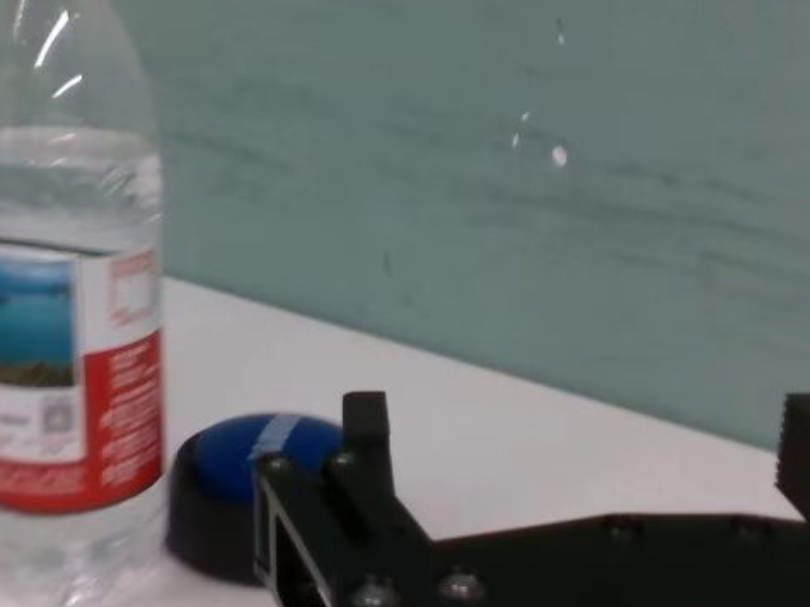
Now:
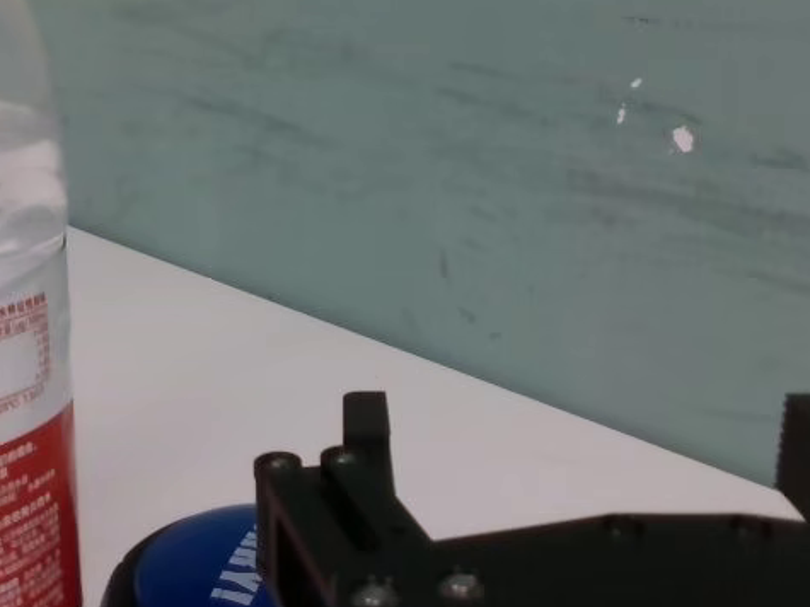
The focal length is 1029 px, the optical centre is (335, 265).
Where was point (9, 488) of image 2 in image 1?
[134, 372]
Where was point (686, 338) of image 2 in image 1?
[567, 304]
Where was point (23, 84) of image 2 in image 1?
[143, 118]
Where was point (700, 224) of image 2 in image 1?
[573, 218]
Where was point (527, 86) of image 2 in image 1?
[445, 119]
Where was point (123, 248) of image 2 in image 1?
hidden
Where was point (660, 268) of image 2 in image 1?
[547, 253]
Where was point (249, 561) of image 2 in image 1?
[273, 437]
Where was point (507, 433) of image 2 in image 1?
[438, 383]
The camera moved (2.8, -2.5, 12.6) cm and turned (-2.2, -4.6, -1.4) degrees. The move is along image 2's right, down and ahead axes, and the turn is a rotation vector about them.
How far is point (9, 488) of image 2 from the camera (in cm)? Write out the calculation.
Same point in image 1: (134, 372)
Lens distortion: small
Corrected for the turn = (134, 372) rotated by (2.2, 4.6, 1.4) degrees = (217, 327)
Shift in x = 217 - 9 = 208 px
Pixels from centre = 217 - 335 = -118 px
Depth = (focal length * move right - pixels from centre * move ahead) / shift = (1029 * 2.8 - (-118) * 12.6) / 208 = (2881.2 - (-1486.8)) / 208 = 4368 / 208 = 21.0 cm
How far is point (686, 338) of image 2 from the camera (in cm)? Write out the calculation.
Same point in image 1: (567, 304)
Lens distortion: small
Corrected for the turn = (567, 304) rotated by (2.2, 4.6, 1.4) degrees = (655, 272)
Shift in y = 272 - 338 = -66 px
Pixels from centre = 272 - 265 = 7 px
Depth = (focal length * move down - pixels from centre * move ahead) / shift = (1029 * (-2.5) - 7 * 12.6) / (-66) = (-2572.5 - 88.2) / (-66) = -2660.7 / (-66) = 40.3 cm
